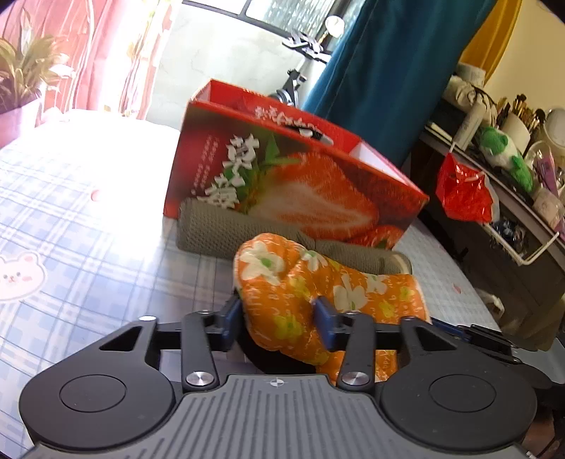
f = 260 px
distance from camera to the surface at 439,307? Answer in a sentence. The depth of the surface at 439,307 is 359 mm.
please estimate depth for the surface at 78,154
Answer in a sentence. Seen from the camera, the surface at 78,154 lies at a depth of 281 mm.
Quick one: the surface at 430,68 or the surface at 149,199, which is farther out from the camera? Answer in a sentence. Measured from the camera, the farther of the surface at 149,199 and the surface at 430,68 is the surface at 430,68.
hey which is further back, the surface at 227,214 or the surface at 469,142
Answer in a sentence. Of the surface at 227,214 and the surface at 469,142, the more remote from the camera is the surface at 469,142.
